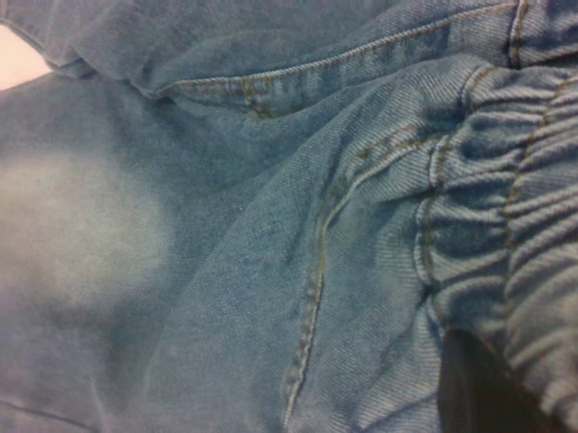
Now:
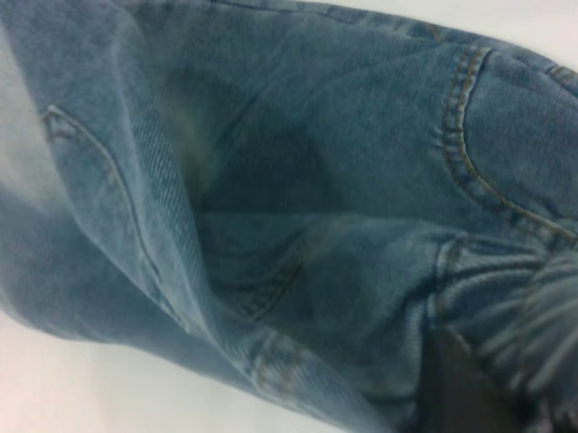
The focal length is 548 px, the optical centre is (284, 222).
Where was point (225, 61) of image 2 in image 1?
out of view
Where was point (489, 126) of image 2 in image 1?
out of view
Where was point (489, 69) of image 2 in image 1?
out of view
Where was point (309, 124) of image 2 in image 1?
out of view
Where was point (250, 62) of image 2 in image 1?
out of view
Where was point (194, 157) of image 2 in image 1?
out of view
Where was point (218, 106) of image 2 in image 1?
out of view
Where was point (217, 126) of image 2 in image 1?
out of view
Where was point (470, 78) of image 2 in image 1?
out of view
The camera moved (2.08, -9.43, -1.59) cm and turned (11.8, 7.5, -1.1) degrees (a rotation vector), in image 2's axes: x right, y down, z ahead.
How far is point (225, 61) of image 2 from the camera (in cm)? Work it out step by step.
Match in image 1: out of view, so can't triangulate
Estimated depth ≈ 32.4 cm
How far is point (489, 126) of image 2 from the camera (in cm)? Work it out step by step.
Match in image 1: out of view, so can't triangulate
Estimated depth ≈ 25.5 cm
